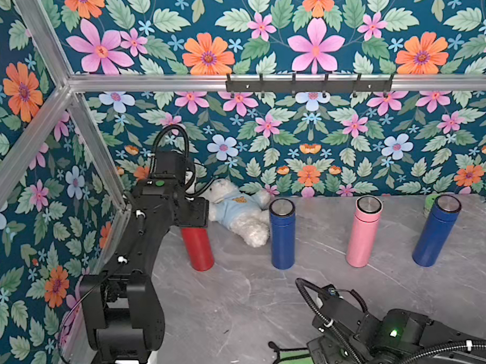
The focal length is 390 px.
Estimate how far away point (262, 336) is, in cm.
94.4
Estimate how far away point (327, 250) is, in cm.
110.5
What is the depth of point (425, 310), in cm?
98.3
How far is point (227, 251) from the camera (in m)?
1.10
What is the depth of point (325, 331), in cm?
59.2
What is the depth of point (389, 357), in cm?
53.0
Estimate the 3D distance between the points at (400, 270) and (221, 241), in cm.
50.9
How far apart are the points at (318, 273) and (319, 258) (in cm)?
4.8
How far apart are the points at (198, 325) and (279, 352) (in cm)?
21.2
